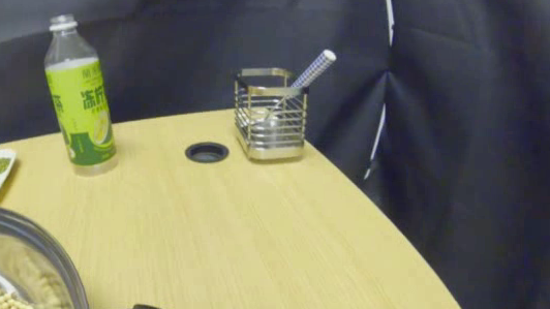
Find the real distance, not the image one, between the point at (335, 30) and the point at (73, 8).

The distance separating the point at (335, 30) and the point at (73, 8) is roughly 55.7 cm.

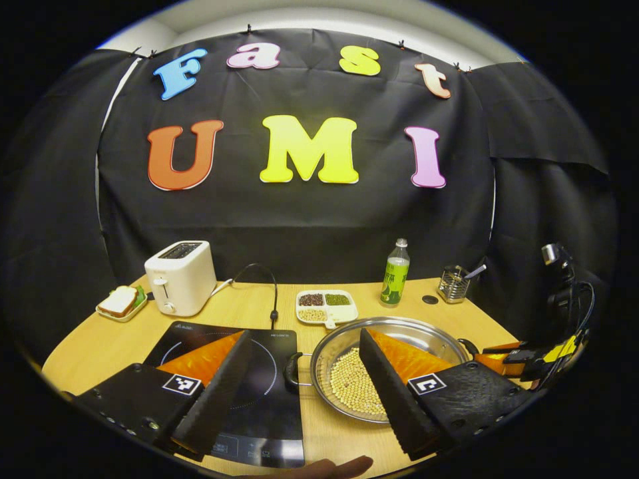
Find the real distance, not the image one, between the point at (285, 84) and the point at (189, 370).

The distance separating the point at (285, 84) and the point at (189, 370) is roughly 88.5 cm.

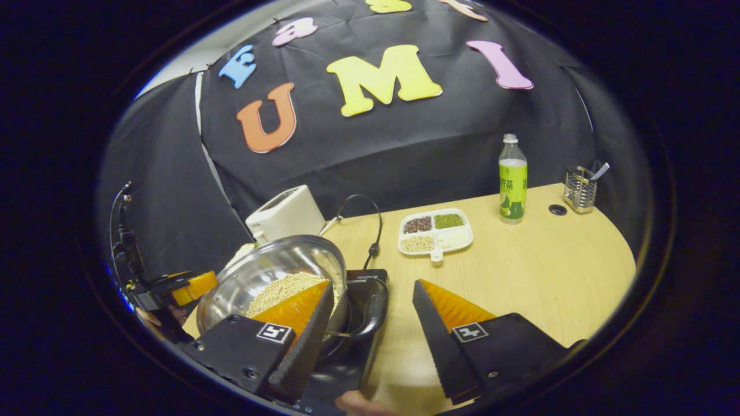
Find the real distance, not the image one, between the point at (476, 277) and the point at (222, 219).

The distance separating the point at (476, 277) and the point at (222, 219) is roughly 93.6 cm.

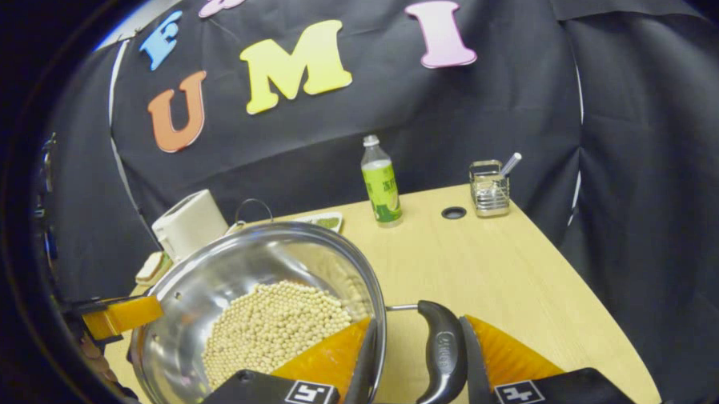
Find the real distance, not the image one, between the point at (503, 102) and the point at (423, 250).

The distance separating the point at (503, 102) and the point at (423, 250) is roughly 60.1 cm.

